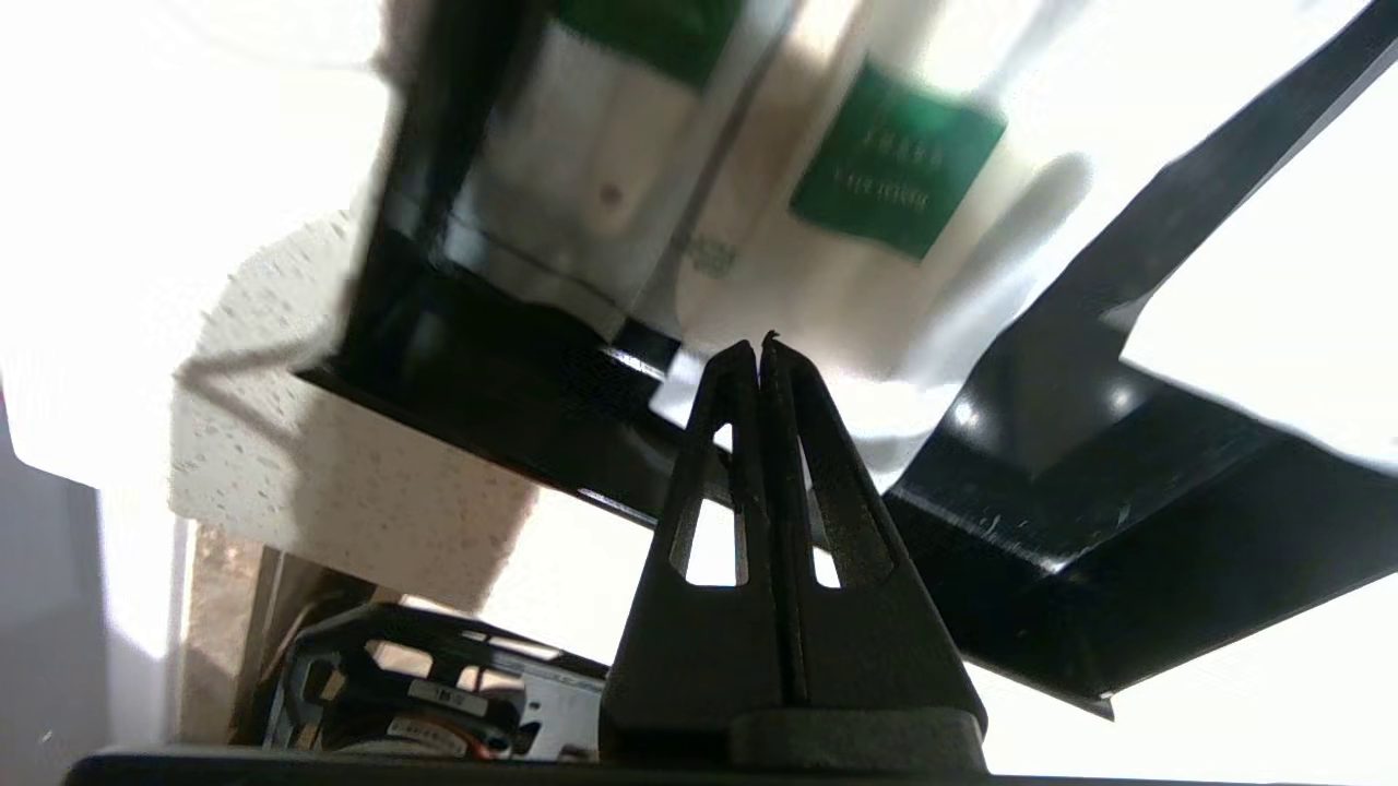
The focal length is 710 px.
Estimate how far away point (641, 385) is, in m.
0.179
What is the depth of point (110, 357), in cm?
20.1
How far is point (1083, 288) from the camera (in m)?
0.165
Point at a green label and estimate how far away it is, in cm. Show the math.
Location: (910, 143)
Edges: (858, 235), (934, 96)
Size in pixels = √((934 − 858)² + (235 − 96)²) = 158 px
Physical size ≈ 2.7 cm
Depth = focal length × physical size / size in pixels = 710 × 2.7 / 158 = 12.1 cm
